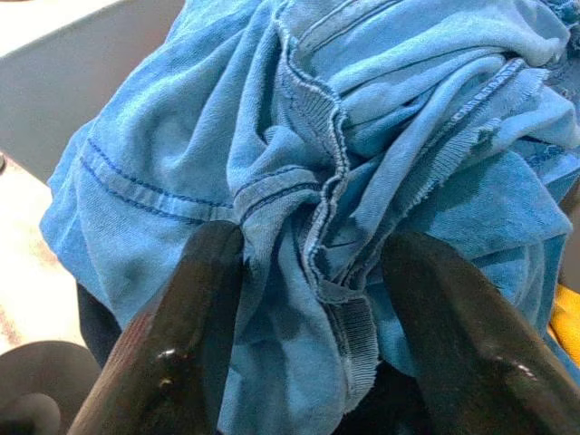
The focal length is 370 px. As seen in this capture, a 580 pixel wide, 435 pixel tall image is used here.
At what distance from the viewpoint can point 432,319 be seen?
7.5 centimetres

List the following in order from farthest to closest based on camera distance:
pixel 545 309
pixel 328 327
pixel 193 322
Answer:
pixel 545 309 > pixel 328 327 > pixel 193 322

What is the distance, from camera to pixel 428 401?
7.8 centimetres

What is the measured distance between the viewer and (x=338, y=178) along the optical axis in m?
0.09

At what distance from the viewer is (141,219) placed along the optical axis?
0.366ft

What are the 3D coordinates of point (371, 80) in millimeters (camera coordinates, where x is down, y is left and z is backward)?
(-38, -21, -101)

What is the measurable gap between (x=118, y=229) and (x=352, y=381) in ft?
0.27

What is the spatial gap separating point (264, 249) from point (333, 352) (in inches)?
1.24

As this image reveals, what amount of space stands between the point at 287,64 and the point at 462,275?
0.227ft

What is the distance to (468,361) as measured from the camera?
2.43 inches

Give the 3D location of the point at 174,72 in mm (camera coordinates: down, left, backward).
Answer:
(-47, 39, -119)

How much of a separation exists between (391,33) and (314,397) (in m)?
0.10

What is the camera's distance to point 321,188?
9.4cm

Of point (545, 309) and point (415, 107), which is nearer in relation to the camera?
point (415, 107)

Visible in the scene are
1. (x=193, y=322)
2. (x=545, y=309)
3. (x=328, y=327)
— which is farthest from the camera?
(x=545, y=309)

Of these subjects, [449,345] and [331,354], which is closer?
[449,345]

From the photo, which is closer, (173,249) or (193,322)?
(193,322)

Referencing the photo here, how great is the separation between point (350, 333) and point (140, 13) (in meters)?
0.23

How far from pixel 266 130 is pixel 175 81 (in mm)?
35

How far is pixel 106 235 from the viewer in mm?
112

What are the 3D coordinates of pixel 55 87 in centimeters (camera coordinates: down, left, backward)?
(-7.7, 13.9, -21.5)

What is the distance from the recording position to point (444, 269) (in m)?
0.07

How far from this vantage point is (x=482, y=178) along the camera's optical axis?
11.2 centimetres
